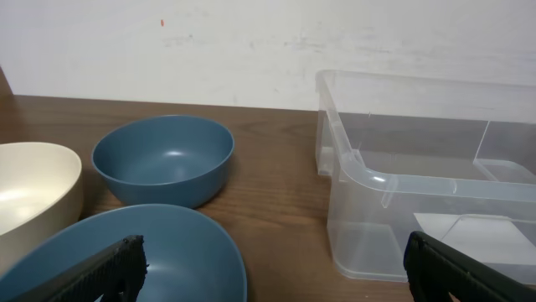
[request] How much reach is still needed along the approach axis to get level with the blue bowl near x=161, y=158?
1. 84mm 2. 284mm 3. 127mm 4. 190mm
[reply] 2.
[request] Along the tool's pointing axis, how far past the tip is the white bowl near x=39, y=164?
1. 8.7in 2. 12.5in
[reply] 1.
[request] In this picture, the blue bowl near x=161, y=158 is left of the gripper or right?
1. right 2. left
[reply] 2.
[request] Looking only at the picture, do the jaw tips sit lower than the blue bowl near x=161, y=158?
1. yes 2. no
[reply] 1.
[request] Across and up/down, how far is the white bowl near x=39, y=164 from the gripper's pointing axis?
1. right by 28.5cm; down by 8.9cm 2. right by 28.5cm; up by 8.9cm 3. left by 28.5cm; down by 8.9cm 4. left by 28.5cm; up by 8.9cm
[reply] 3.
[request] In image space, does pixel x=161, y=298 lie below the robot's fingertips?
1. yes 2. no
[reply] 1.
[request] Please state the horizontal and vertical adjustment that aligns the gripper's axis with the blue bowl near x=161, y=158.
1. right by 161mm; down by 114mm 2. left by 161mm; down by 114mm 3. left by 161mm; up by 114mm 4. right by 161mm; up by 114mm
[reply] 2.
